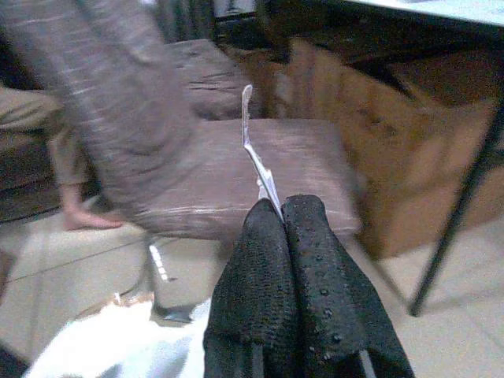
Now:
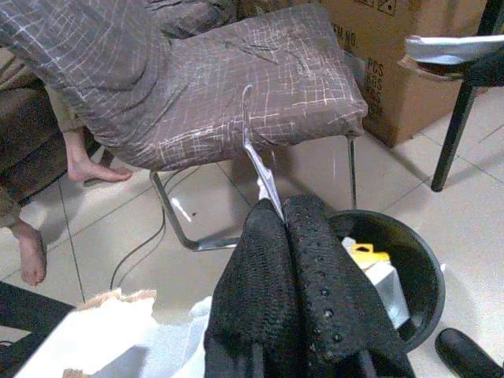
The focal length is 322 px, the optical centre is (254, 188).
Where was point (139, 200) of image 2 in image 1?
[121, 251]
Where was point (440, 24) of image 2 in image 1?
[432, 166]
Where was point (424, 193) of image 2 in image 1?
[401, 315]
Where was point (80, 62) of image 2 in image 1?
[115, 126]
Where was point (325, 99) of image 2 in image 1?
hidden
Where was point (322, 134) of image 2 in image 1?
hidden
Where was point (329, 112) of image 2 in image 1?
hidden
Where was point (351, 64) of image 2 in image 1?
[352, 176]
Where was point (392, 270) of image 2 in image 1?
out of view
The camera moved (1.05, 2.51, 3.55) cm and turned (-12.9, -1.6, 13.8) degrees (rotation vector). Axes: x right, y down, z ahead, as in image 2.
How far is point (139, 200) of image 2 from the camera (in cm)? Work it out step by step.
Match in image 1: (121, 251)
Lens distortion: small
Without the rotation = (121, 251) rotated by (12.9, 1.6, -13.8) degrees = (144, 206)
Disparity in y = 206 − 200 = 6 px, too small to triangulate
Estimated depth ≈ 105.3 cm
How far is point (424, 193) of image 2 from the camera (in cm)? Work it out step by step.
Match in image 1: (401, 315)
Lens distortion: small
Without the rotation = (401, 315) rotated by (12.9, 1.6, -13.8) degrees = (421, 201)
Disparity in y = 201 − 193 = 8 px, too small to triangulate
Estimated depth ≈ 85.4 cm
